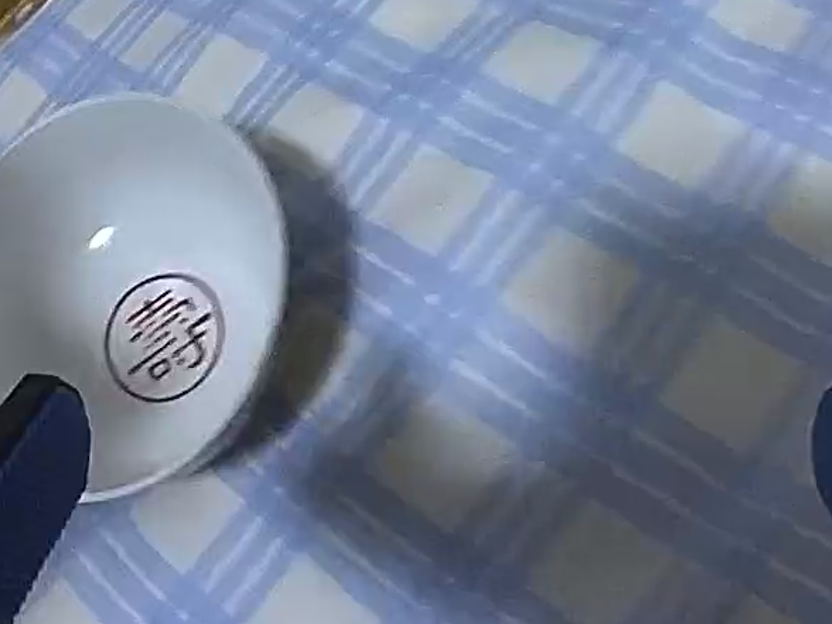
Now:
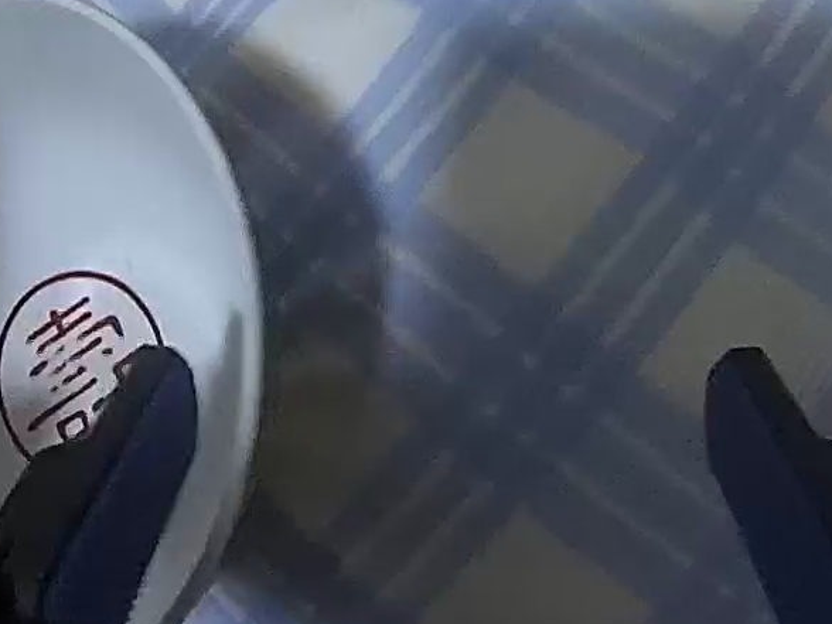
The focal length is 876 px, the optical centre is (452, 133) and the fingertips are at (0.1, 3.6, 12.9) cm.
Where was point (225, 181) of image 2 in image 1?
[271, 201]
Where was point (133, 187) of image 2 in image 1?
[204, 215]
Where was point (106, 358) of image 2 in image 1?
[183, 324]
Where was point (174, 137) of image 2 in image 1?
[235, 176]
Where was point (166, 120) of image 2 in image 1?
[229, 165]
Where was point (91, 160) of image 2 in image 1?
[174, 199]
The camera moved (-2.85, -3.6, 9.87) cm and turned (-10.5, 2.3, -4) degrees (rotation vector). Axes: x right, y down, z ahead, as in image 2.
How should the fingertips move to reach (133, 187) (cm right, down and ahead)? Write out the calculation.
In image 1: (204, 215)
Lens distortion: small
Corrected for the turn = (204, 215) rotated by (10.5, -2.3, 4) degrees = (166, 35)
Parallax in y = 35 − 187 = -152 px
Pixels from centre = 35 − 133 = -98 px
Depth = (focal length × move down − pixels from centre × move ahead) ÷ parallax = (876 × (-3.6) − (-98) × 9.87) ÷ (-152) = (-3153.6 − (-967.26)) ÷ (-152) = -2186.34 ÷ (-152) = 14.4 cm
Right of the camera ≈ -5.5 cm
Down from the camera ≈ 0.9 cm
Offset = (right, down, depth) − fingertips = (-5.5, 0.9, 14.4) − (0.1, 3.6, 12.9) = (-5.6, -2.7, 1.5) cm
Would the fingertips close on that exact spot? no
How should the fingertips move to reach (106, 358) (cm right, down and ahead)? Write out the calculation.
In image 1: (183, 324)
Lens distortion: significant, but it mostly cancels in the depth
Corrected for the turn = (183, 324) rotated by (10.5, -2.3, 4) degrees = (143, 142)
Parallax in y = 142 − 358 = -216 px
Pixels from centre = 142 − 133 = 9 px
Depth = (focal length × move down − pixels from centre × move ahead) ÷ parallax = (876 × (-3.6) − 9 × 9.87) ÷ (-216) = (-3153.6 − 88.83) ÷ (-216) = -3242.43 ÷ (-216) = 15.0 cm
Right of the camera ≈ -6.4 cm
Down from the camera ≈ 4.2 cm
Offset = (right, down, depth) − fingertips = (-6.4, 4.2, 15.0) − (0.1, 3.6, 12.9) = (-6.5, 0.6, 2.1) cm
Would the fingertips close on that exact spot? no
